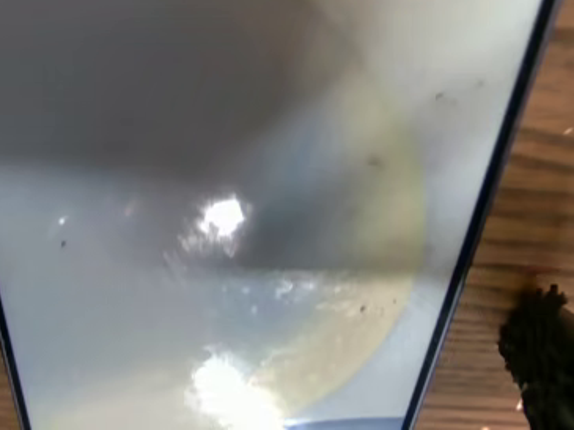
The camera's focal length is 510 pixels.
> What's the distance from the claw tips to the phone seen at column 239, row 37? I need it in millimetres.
My estimate: 57 millimetres.
